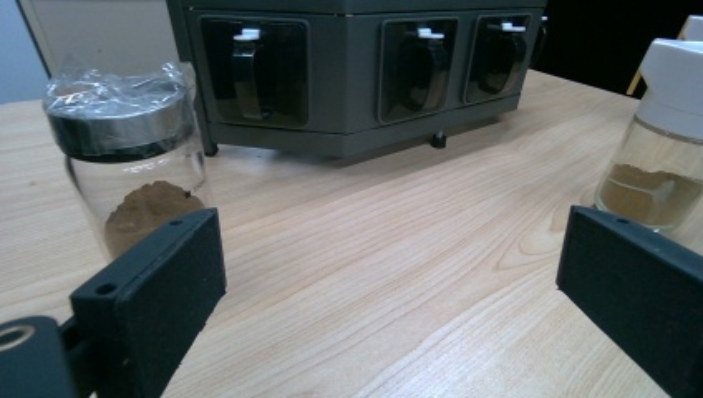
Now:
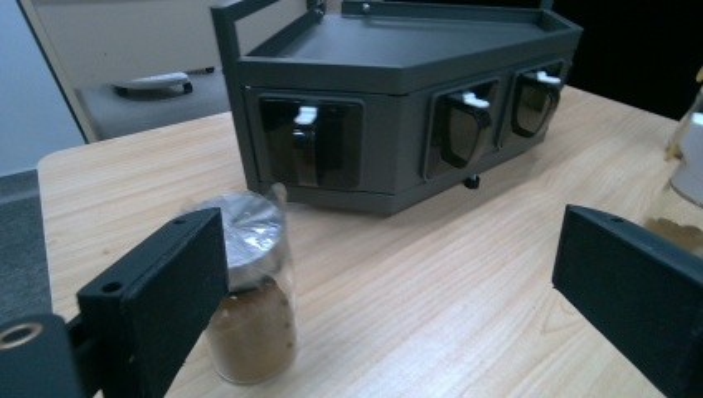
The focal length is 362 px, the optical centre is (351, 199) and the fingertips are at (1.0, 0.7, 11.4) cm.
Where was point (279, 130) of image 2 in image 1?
[220, 54]
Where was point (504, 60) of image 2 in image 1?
[466, 3]
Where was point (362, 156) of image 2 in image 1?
[309, 87]
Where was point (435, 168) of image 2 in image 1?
[391, 110]
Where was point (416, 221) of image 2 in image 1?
[374, 171]
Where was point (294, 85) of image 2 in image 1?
[236, 5]
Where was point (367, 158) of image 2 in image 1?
[314, 90]
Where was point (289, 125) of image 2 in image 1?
[231, 50]
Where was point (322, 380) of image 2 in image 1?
[238, 301]
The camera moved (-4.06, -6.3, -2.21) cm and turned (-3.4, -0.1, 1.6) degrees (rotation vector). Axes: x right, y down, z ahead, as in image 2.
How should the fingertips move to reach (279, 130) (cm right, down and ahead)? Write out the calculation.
Match in image 1: (220, 54)
Lens distortion: small
Without the rotation = (220, 54) rotated by (3.4, 0.1, -1.6) degrees = (213, 32)
Disparity in y = 32 - 130 = -98 px
Pixels from centre = 32 - 199 = -167 px
Depth = (focal length * move down - pixels from centre * move ahead) / disparity = (362 * (-6.3) - (-167) * (-2.21)) / (-98) = (-2280.6 - 369.07) / (-98) = -2649.67 / (-98) = 27.0 cm
Right of the camera = (x - centre x) * depth / focal length = (279 - 351) * 27.0 / 362 = -5.4 cm
Down from the camera = (y - centre y) * depth / focal length = (130 - 199) * 27.0 / 362 = -5.1 cm
Offset = (right, down, depth) - fingertips = (-5.4, -5.1, 27.0) - (1.0, 0.7, 11.4) = (-6.4, -5.8, 15.6) cm
Between the fingers? no
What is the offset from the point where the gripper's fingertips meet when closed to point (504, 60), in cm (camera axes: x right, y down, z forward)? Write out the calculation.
Match in image 1: (466, 3)
Lens distortion: small
Without the rotation = (466, 3) rotated by (3.4, 0.1, -1.6) degrees = (465, -29)
Disparity in y = -29 - 60 = -89 px
Pixels from centre = -29 - 199 = -228 px
Depth = (focal length * move down - pixels from centre * move ahead) / disparity = (362 * (-6.3) - (-228) * (-2.21)) / (-89) = (-2280.6 - 503.88) / (-89) = -2784.48 / (-89) = 31.3 cm
Right of the camera ~ 13.3 cm
Down from the camera ~ -12.1 cm
Offset = (right, down, depth) - fingertips = (13.3, -12.1, 31.3) - (1.0, 0.7, 11.4) = (12.3, -12.8, 19.9) cm
Between the fingers? no
